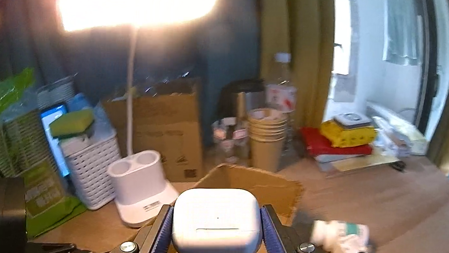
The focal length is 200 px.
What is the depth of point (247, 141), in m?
0.34
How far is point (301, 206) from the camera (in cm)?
30.0
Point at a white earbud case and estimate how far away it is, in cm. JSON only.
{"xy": [214, 222], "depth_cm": 10.4}
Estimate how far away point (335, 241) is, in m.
0.20
